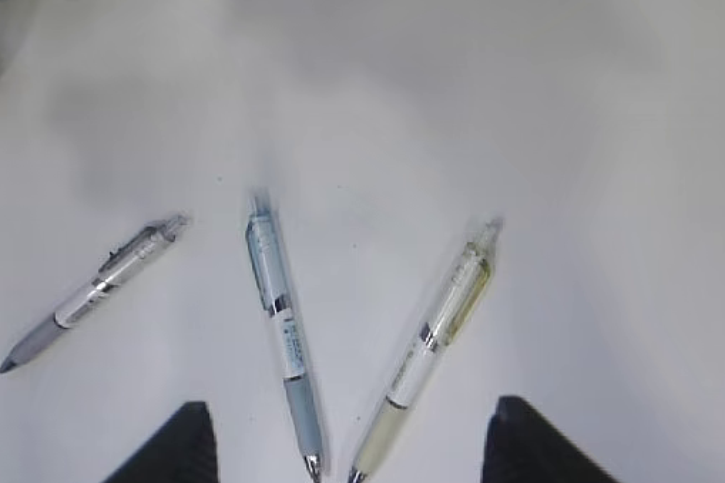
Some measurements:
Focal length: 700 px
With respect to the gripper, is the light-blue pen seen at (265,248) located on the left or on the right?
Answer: Left.
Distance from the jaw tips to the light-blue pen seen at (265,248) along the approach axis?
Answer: 9 in.
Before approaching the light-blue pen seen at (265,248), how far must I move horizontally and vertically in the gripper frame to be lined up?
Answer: 1 in to the left, 2 in down.
